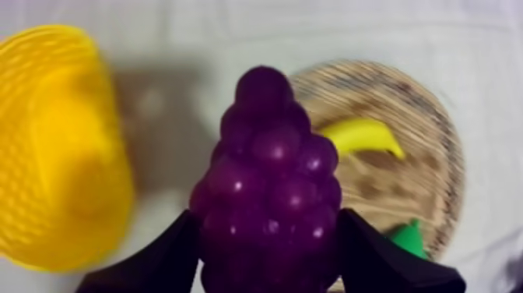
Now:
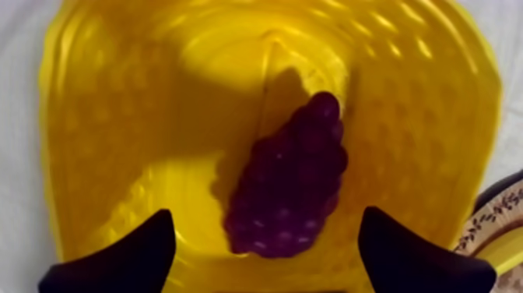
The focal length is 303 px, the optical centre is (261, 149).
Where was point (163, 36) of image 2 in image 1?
[18, 99]
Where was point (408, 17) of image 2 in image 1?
[70, 39]
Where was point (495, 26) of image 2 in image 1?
out of view
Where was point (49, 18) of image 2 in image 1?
out of view
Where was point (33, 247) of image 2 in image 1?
out of view
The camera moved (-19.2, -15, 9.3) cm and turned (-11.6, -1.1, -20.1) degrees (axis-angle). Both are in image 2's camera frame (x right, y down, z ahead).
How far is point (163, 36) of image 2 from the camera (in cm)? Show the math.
Match in image 1: (18, 99)
Lens distortion: too large to triangulate
Depth by eye ≈ 16.8 cm
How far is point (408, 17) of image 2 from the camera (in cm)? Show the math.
Match in image 1: (70, 39)
Lens distortion: too large to triangulate
Depth by eye ≈ 11.5 cm
